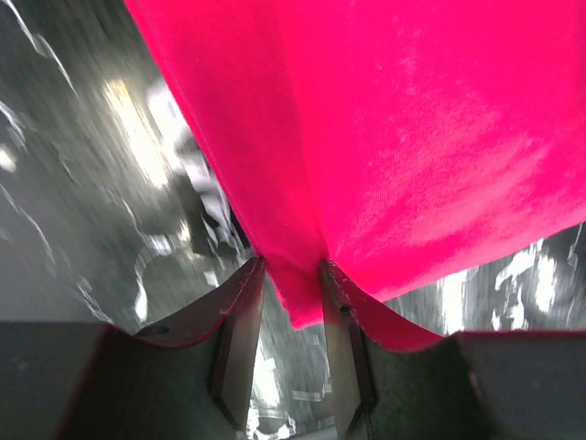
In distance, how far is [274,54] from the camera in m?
0.108

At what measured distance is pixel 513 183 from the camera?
14.6 centimetres

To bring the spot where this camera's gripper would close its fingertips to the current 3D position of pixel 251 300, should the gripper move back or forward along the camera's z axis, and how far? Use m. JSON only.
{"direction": "back", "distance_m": 0.045}

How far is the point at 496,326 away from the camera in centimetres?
19.9

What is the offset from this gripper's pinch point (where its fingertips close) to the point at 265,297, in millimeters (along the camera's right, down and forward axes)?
(-11, 14, 12)

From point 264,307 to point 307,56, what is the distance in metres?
0.107

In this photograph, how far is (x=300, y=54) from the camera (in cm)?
10.9

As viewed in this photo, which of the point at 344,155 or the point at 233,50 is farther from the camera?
the point at 344,155

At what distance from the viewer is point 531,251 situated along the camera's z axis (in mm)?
175

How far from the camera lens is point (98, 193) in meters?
0.126

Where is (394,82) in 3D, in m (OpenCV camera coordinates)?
(0.033, -0.047, 0.118)

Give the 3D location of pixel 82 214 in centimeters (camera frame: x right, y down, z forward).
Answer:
(-7.7, -0.3, 12.9)

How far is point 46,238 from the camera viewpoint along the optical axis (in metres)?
0.131

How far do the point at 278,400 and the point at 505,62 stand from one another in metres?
0.190

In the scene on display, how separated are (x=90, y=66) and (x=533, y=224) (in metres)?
0.182

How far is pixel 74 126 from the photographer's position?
0.115 meters

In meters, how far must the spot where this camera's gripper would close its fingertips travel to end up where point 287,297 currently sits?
0.014

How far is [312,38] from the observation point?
4.22 inches

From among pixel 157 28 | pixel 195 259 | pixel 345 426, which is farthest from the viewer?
pixel 195 259

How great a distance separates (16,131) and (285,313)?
12.3 centimetres

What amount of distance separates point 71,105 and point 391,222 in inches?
4.73

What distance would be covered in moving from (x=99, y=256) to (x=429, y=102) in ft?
0.445

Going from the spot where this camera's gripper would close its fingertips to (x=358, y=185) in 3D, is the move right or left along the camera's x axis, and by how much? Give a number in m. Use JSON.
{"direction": "right", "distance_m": 0.026}

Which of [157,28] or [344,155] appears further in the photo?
[344,155]

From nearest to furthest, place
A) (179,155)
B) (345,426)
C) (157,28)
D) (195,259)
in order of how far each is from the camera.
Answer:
1. (345,426)
2. (157,28)
3. (179,155)
4. (195,259)

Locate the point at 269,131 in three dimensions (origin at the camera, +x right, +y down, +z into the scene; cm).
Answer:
(-0.8, -3.1, 12.1)

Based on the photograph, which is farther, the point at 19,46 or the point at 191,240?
the point at 191,240
